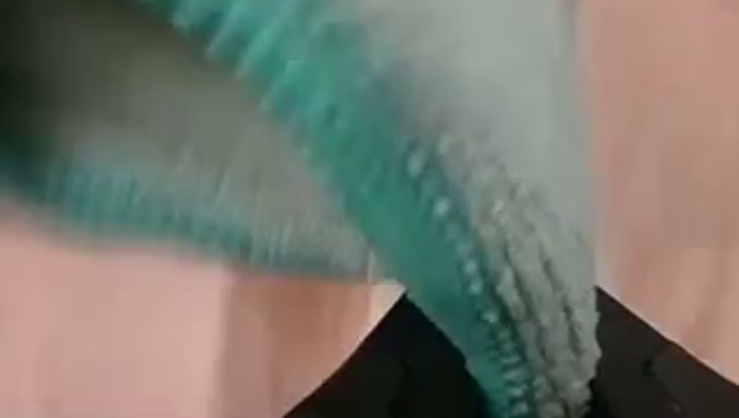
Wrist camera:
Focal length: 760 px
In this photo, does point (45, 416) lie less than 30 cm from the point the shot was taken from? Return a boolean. true
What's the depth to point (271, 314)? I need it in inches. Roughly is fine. about 8 in
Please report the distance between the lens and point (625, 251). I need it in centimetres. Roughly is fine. about 25 cm
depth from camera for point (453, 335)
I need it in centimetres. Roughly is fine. about 7 cm
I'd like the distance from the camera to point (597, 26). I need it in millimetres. about 221 mm
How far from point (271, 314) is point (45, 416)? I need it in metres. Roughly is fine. about 0.06 m
